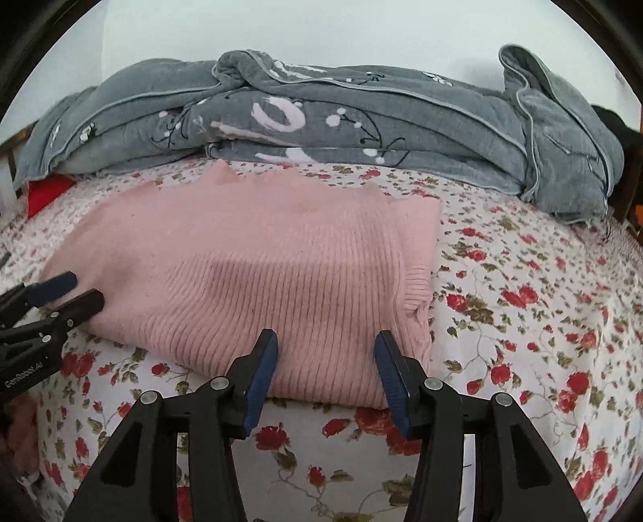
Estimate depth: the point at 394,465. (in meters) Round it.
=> 0.07 meters
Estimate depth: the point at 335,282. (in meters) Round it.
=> 0.14 meters
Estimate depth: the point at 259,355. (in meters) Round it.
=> 0.09 meters
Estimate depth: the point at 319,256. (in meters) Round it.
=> 0.15 meters
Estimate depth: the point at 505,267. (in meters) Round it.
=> 0.18 meters
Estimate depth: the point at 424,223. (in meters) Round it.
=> 0.18 meters
